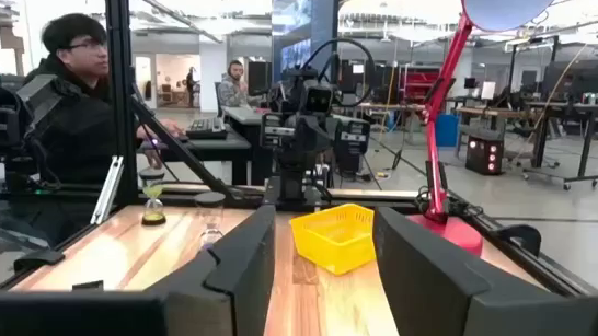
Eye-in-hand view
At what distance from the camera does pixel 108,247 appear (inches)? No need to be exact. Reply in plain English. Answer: The camera's distance to pixel 108,247 comes out to 23 inches.
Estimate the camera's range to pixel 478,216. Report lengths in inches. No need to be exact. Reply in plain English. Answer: The distance between the lens and pixel 478,216 is 28 inches.
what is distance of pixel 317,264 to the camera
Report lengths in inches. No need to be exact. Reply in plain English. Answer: Looking through the camera, pixel 317,264 is about 22 inches away.
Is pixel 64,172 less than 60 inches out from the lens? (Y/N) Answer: Y.
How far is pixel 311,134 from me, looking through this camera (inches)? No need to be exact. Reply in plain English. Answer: The range from the camera to pixel 311,134 is 22 inches.
